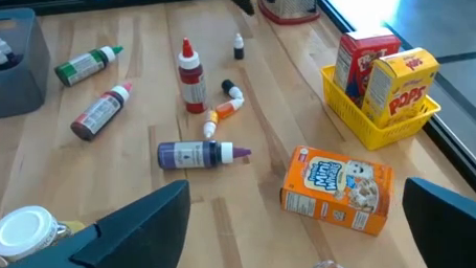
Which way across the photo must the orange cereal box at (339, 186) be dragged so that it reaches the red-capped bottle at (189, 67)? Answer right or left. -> left
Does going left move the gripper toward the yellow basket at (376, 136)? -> nope
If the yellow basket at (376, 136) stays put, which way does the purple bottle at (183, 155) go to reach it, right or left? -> right
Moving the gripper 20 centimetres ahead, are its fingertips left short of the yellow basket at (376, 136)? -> yep
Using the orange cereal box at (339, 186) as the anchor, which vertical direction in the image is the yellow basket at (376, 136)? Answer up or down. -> up
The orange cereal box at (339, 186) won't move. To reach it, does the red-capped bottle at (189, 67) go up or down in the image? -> down
